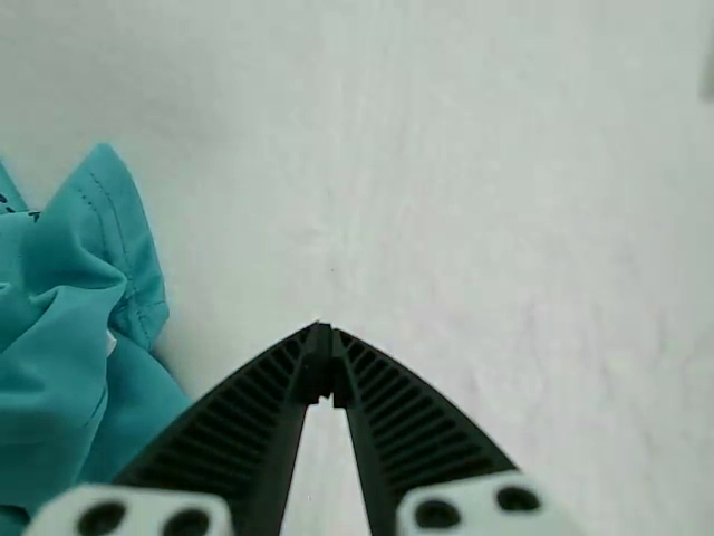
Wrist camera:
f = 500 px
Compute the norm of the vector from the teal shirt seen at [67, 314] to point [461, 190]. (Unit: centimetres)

Just about 14.5cm.

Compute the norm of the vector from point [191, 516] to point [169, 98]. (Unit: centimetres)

Just about 16.2cm.

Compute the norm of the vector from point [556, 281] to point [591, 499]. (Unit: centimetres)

Just about 10.3cm.

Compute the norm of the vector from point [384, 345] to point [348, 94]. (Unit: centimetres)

Just about 10.1cm.

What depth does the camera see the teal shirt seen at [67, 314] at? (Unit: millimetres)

163mm.

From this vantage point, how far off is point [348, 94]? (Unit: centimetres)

That's 19.0cm.

